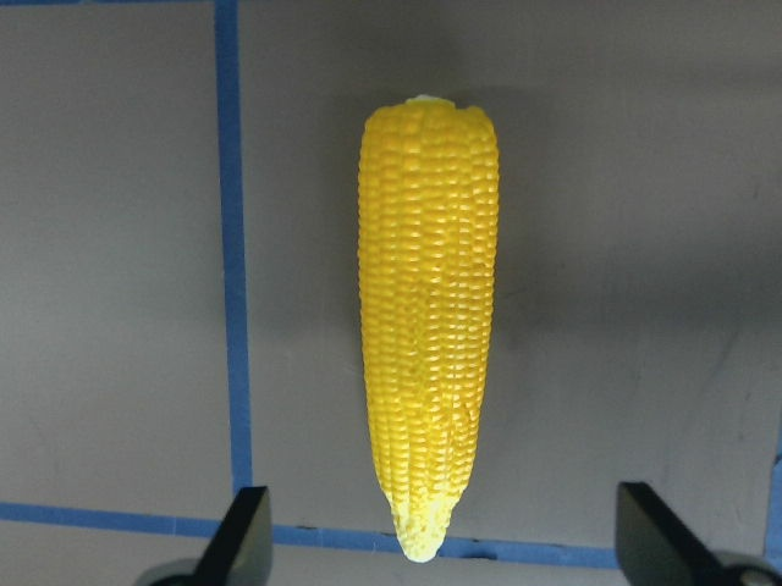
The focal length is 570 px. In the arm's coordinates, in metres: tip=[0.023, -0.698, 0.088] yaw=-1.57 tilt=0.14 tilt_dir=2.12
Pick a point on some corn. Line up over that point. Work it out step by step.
Corn: at (428, 167)
Spot straight below the gripper: (443, 429)
Offset right in the picture ≈ -0.006 m
Offset up in the picture ≈ 0.094 m
Picture right, in the arm's axes = (cos(yaw), sin(yaw)) = (cos(-1.57), sin(-1.57)) = (0.001, -1.000)
Picture up, in the arm's axes = (-sin(yaw), cos(yaw)) = (1.000, 0.001)
Move = offset right × picture right + offset up × picture up = -0.006 × (0.001, -1.000) + 0.094 × (1.000, 0.001) = (0.094, 0.006) m
Goal = tip + move = (0.023, -0.698) + (0.094, 0.006) = (0.117, -0.692) m
Length of the move = √(0.094² + 0.006²) = 0.094 m
Already lined up (within 0.02 m)? 0.094 ≥ 0.02, so no
